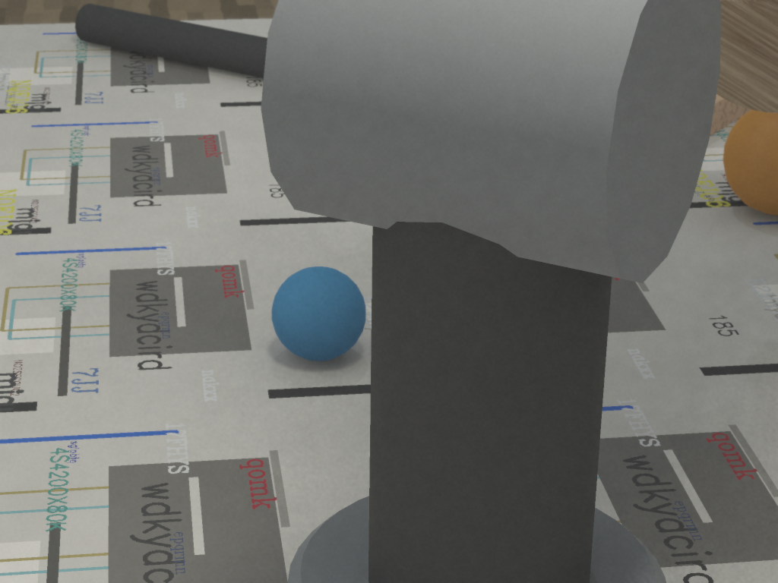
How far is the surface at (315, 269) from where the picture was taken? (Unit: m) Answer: 0.749
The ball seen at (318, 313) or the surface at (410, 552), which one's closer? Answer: surface at (410, 552)
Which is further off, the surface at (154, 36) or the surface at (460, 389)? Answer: surface at (154, 36)
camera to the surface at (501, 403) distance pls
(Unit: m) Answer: 0.493
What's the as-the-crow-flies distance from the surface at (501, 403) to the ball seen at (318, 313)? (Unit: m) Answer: 0.252
